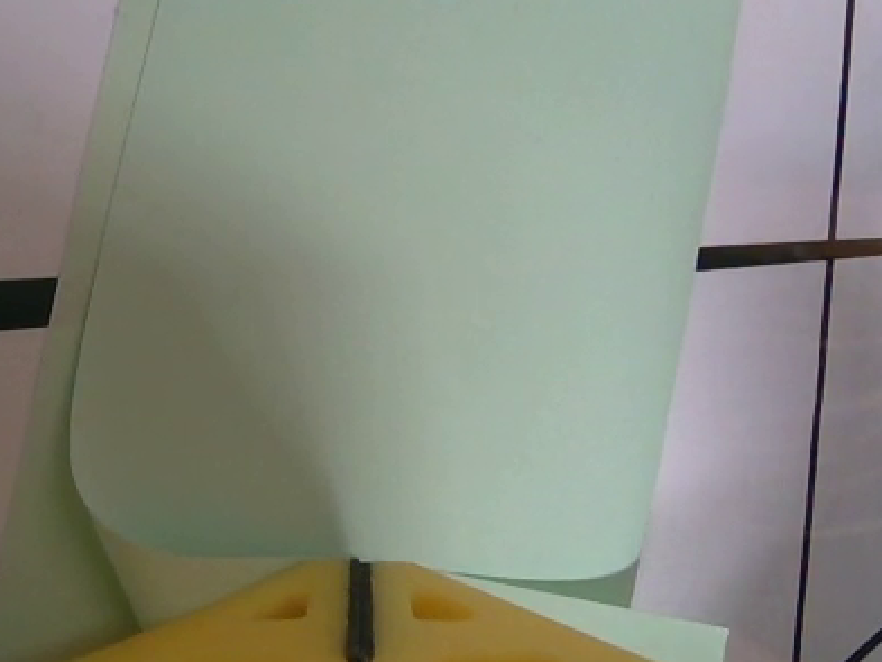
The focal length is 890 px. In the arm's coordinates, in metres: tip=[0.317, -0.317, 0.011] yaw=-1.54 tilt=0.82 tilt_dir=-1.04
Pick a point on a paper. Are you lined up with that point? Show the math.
Paper: pixel (389, 306)
Going straight down, the gripper lands at: (336, 589)
Gap right in the picture ≈ 0.007 m
Gap up in the picture ≈ 0.031 m
Picture right, in the arm's axes = (cos(yaw), sin(yaw)) = (cos(-1.54), sin(-1.54)) = (0.031, -1.000)
Picture up, in the arm's axes = (-sin(yaw), cos(yaw)) = (1.000, 0.031)
Move = gap right × picture right + gap up × picture up = 0.007 × (0.031, -1.000) + 0.031 × (1.000, 0.031) = (0.031, -0.006) m
New position = tip + move = (0.317, -0.317) + (0.031, -0.006) = (0.348, -0.323) m
Distance to move = √(0.031² + (-0.006)²) = 0.032 m
Lined up (within 0.02 m)? 0.032 ≥ 0.02, so no
